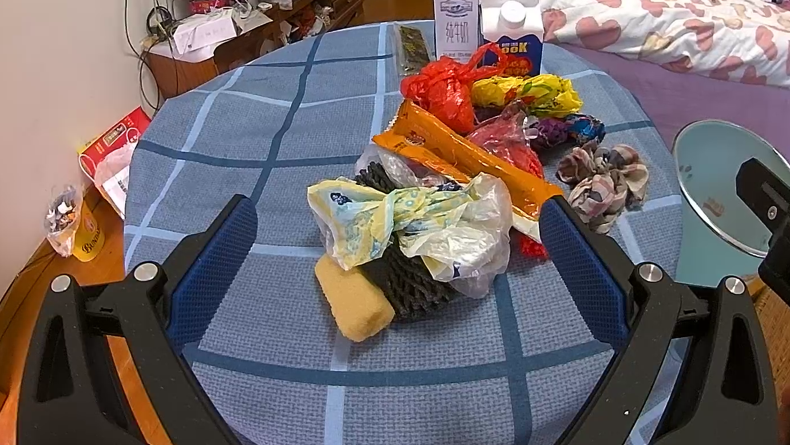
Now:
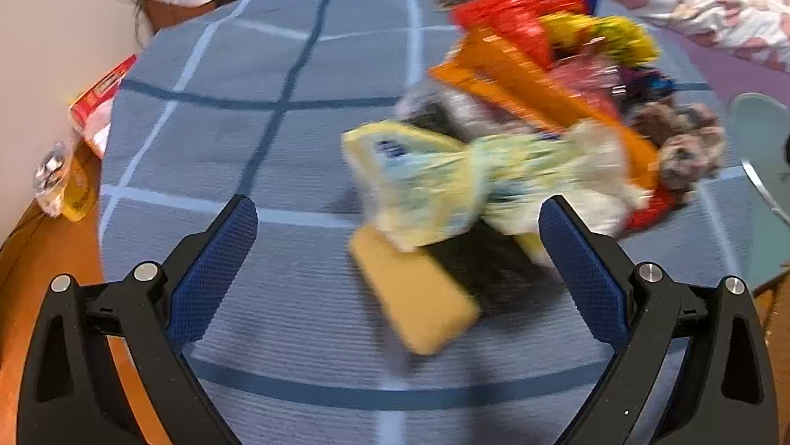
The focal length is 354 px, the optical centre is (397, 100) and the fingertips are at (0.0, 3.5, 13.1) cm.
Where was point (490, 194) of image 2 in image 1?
[399, 230]
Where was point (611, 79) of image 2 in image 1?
[531, 133]
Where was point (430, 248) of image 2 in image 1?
[361, 267]
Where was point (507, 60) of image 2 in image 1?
[432, 127]
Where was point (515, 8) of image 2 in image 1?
[448, 79]
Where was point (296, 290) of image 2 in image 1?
[275, 301]
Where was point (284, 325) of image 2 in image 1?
[265, 324]
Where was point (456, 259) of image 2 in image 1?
[382, 277]
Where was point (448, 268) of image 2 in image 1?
[378, 283]
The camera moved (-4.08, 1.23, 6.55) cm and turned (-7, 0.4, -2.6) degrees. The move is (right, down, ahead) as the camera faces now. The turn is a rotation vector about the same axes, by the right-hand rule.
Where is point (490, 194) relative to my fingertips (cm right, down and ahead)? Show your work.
Same point in image 1: (399, 230)
Lens distortion: small
Corrected for the turn = (399, 230) rotated by (7, -0.4, 2.6) degrees = (392, 183)
Shift in x = 392 - 490 = -98 px
Pixels from centre = 392 - 397 = -5 px
Depth = (focal length · move right - pixels from centre · move ahead) / shift = (354 · (-4.08) - (-5) · 6.55) / (-98) = (-1444.32 - (-32.75)) / (-98) = -1411.57 / (-98) = 14.4 cm
Right of the camera ≈ 4.0 cm
Down from the camera ≈ 4.0 cm
From the fingertips = (right, down, depth) - fingertips = (4.0, 4.0, 14.4) - (0.0, 3.5, 13.1) = (4.0, 0.5, 1.3) cm
If I closed now, would that point be between the fingertips? maybe
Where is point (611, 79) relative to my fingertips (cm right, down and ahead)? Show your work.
Same point in image 1: (531, 133)
Lens distortion: too large to triangulate
Estimated depth ≈ 21.2 cm
Right of the camera ≈ 14.8 cm
Down from the camera ≈ -1.4 cm
From the fingertips = (right, down, depth) - fingertips = (14.8, -1.4, 21.2) - (0.0, 3.5, 13.1) = (14.8, -4.9, 8.1) cm
If I closed now, would that point be between the fingertips? no
